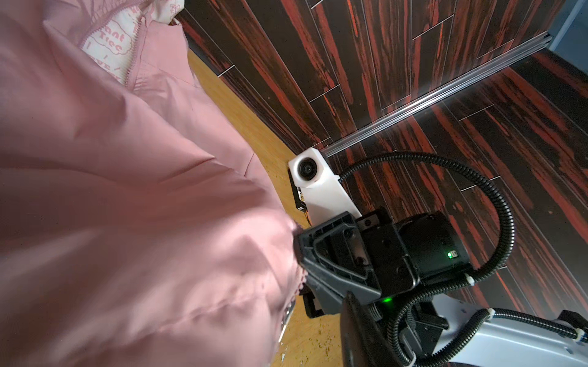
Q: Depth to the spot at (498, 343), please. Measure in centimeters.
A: 22.9 cm
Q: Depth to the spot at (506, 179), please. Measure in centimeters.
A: 63.0 cm
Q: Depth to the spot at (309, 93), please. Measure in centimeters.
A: 66.4 cm
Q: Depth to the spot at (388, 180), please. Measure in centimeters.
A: 78.5 cm
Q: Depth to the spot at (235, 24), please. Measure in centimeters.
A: 46.2 cm
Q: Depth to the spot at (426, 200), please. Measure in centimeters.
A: 71.0 cm
